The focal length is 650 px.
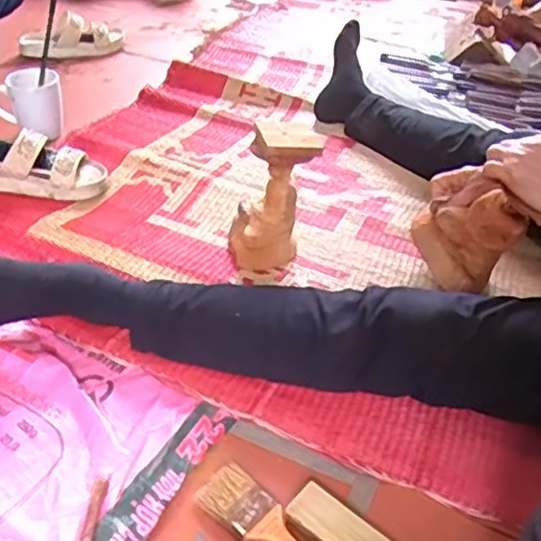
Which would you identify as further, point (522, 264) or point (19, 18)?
point (19, 18)

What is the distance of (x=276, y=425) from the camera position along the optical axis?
65.3 cm

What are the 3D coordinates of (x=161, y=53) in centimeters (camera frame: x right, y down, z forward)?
(-23.8, -47.7, 141.4)

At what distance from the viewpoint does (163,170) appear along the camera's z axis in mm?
1041

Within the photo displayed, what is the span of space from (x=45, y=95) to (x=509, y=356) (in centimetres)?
83.8

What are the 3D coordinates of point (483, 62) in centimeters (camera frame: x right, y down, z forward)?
(46.6, -45.4, 139.0)

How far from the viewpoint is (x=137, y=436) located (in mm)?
631

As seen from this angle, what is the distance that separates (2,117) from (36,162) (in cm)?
20.7

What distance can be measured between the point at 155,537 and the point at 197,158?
2.184 feet

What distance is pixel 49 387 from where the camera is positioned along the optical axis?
0.67 metres

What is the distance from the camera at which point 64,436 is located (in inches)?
24.87

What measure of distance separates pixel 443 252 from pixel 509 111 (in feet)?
1.86

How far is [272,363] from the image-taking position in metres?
0.67

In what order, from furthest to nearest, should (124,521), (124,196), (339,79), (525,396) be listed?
(339,79) → (124,196) → (525,396) → (124,521)

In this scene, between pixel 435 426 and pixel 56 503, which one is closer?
pixel 56 503

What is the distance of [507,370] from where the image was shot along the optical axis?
61.5 centimetres

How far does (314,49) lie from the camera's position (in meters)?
1.42

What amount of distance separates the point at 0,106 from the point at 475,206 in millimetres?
790

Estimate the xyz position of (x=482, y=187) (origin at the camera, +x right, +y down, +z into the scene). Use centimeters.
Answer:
(26.5, -10.3, 80.3)

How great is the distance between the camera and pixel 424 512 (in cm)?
59.0

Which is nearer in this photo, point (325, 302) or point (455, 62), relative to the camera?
point (325, 302)

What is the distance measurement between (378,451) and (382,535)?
0.316ft

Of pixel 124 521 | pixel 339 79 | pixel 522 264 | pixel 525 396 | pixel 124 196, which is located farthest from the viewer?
pixel 339 79
